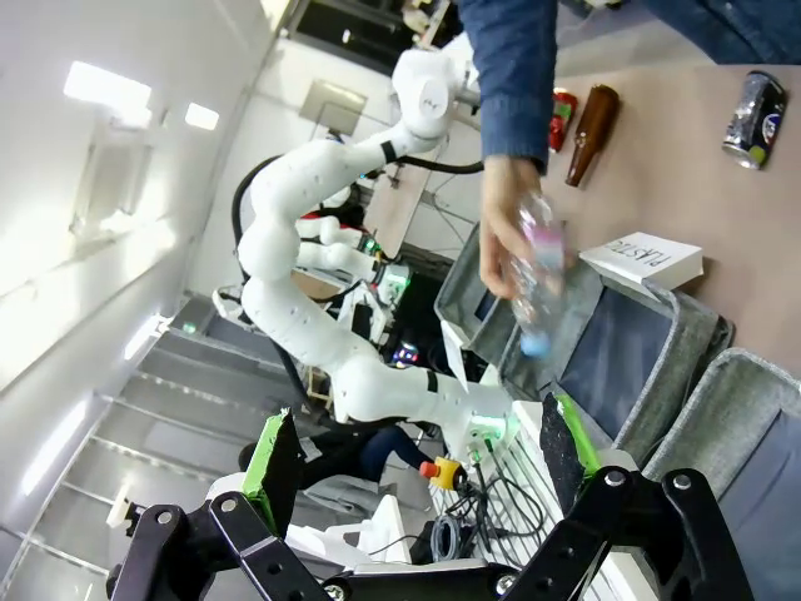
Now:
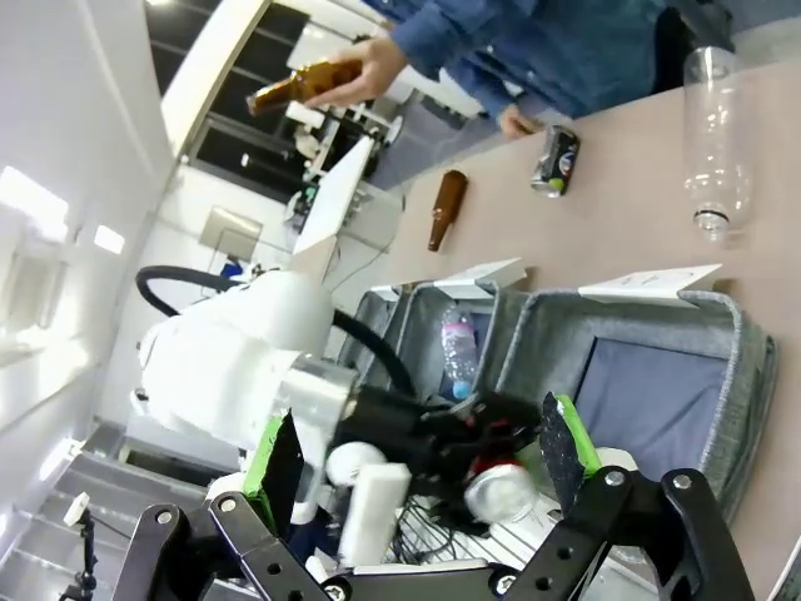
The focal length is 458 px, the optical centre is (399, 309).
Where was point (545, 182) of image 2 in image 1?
[743, 149]
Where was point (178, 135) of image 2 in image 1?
[276, 8]
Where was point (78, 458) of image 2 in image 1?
[165, 335]
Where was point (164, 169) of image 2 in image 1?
[261, 44]
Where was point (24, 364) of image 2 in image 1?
[107, 252]
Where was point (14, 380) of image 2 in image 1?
[94, 269]
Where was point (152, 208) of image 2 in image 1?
[248, 83]
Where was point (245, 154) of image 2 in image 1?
[347, 30]
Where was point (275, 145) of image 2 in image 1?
[381, 18]
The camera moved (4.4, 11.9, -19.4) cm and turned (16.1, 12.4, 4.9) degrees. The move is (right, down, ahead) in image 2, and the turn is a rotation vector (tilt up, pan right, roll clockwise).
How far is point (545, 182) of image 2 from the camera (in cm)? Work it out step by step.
Match in image 1: (743, 149)
Lens distortion: too large to triangulate
Depth ≈ 67.7 cm
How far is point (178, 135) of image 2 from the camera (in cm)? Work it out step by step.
Match in image 1: (276, 8)
Lens distortion: too large to triangulate
Depth ≈ 452.2 cm
